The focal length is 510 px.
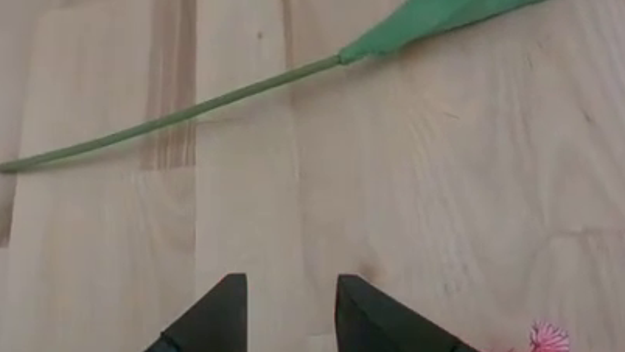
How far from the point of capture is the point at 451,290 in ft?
0.67

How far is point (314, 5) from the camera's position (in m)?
0.25

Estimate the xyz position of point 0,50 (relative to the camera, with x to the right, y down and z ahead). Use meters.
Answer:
(-0.175, -0.071, 0.266)

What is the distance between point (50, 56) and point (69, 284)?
0.13 m

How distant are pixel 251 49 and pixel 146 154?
2.85 inches

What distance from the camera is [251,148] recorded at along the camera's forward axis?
0.23 meters

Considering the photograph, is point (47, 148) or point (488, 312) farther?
point (47, 148)

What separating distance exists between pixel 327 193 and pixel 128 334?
106 mm

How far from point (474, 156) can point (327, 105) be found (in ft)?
0.22

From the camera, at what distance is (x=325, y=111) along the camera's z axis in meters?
0.23

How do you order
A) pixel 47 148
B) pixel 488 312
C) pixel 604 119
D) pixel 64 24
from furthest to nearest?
pixel 64 24 → pixel 47 148 → pixel 604 119 → pixel 488 312

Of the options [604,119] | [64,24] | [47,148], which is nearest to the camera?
[604,119]

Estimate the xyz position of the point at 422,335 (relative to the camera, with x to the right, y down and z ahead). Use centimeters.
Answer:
(1.6, 2.4, 7.7)

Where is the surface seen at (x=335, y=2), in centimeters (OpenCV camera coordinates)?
(1.0, -8.3, 25.1)

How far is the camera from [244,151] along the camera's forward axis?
9.08 inches

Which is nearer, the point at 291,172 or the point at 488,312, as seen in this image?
the point at 488,312

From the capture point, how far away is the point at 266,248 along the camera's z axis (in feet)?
0.70

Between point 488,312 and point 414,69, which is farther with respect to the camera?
point 414,69

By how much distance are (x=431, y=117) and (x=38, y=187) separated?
7.48 inches

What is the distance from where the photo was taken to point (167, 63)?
0.822 feet

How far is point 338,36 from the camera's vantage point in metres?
0.24

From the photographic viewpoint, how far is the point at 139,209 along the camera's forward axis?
0.23 metres

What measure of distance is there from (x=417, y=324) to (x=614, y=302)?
150mm
